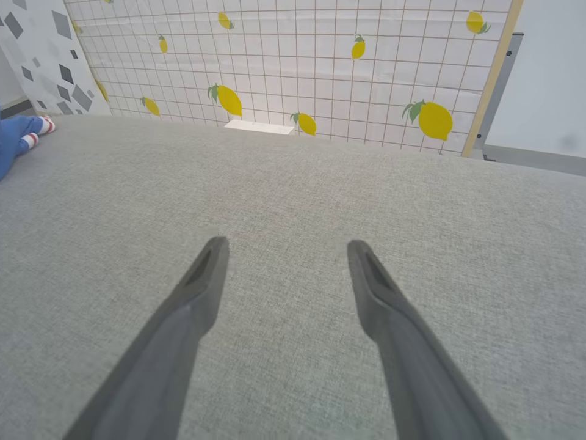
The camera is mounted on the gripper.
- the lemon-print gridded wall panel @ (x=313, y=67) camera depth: 0.78m
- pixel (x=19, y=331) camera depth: 0.17m
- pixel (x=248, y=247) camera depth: 0.21m
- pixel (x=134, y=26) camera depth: 0.87m
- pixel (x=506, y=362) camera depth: 0.15m
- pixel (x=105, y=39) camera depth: 0.94m
